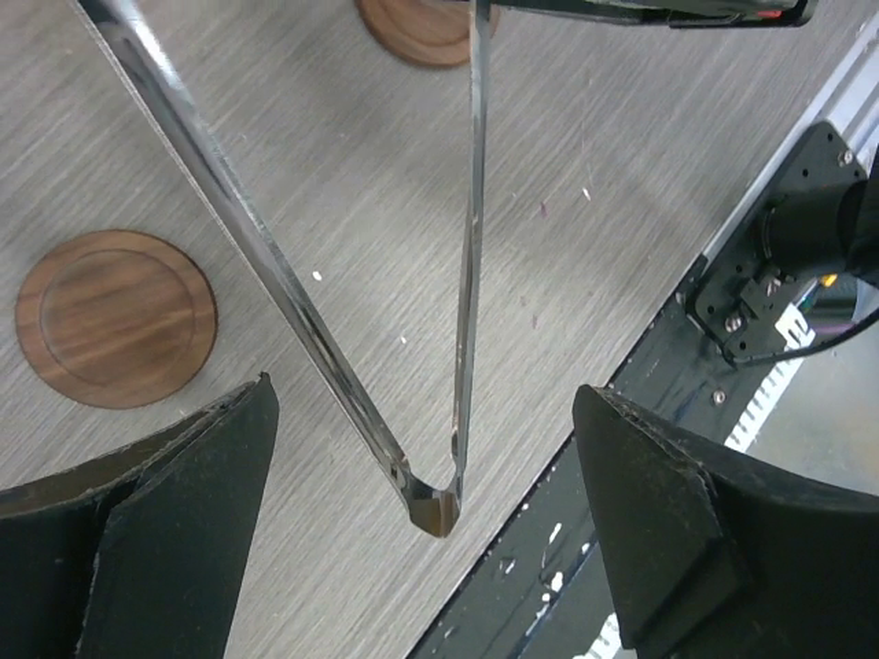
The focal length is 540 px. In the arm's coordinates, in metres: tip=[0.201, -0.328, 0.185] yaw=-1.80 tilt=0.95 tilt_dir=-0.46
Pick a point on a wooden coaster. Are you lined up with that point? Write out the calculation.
Wooden coaster: at (114, 309)
Where the gripper would land if lowered straight down: (341, 375)
Gap right in the image ~ -0.115 m
Gap up in the image ~ 0.035 m
Image right, in the arm's axes = (cos(yaw), sin(yaw)) = (cos(-1.80), sin(-1.80)) = (-0.227, -0.974)
Image up, in the arm's axes = (-sin(yaw), cos(yaw)) = (0.974, -0.227)
Move = gap right * image right + gap up * image up = -0.115 * (-0.227, -0.974) + 0.035 * (0.974, -0.227) = (0.060, 0.104) m
Target = tip + move = (0.201, -0.328) + (0.060, 0.104) = (0.261, -0.224) m
Distance to move = sqrt(0.060**2 + 0.104**2) = 0.120 m
Lined up (within 0.02 m)? 0.120 >= 0.02, so no
